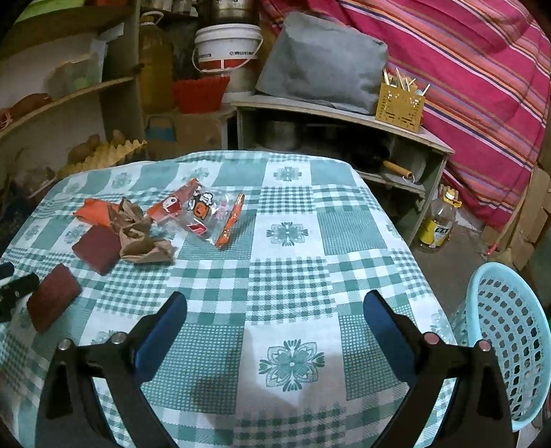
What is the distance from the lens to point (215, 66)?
2.379ft

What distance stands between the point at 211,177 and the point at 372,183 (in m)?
0.809

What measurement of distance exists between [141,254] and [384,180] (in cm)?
76.4

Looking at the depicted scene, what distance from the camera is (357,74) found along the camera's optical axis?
0.574 metres

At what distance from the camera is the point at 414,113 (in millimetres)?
543

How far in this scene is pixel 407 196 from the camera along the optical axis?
0.835 m

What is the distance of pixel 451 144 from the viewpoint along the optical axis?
78.8cm

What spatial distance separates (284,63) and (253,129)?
307mm

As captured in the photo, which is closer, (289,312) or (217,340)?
(217,340)

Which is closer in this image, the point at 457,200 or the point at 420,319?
the point at 420,319

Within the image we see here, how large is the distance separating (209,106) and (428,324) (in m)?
0.836

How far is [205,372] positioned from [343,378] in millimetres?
105

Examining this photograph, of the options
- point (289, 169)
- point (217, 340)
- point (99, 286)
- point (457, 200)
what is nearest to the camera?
point (217, 340)

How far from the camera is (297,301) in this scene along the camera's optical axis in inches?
7.52

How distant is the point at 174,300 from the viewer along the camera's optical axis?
94 mm

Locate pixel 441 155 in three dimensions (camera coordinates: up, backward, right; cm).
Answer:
(23.7, -57.0, 56.3)

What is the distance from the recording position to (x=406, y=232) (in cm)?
81.8

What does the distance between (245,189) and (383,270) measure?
0.753 ft

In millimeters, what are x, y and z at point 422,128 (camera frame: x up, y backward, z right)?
(409, -725, 625)

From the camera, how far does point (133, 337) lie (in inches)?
2.48

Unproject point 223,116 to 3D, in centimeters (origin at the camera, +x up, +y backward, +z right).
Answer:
(34.1, -62.8, -16.3)

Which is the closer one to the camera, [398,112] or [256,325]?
[256,325]

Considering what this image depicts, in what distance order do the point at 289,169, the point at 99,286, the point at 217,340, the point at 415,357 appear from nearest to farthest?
the point at 415,357, the point at 217,340, the point at 99,286, the point at 289,169
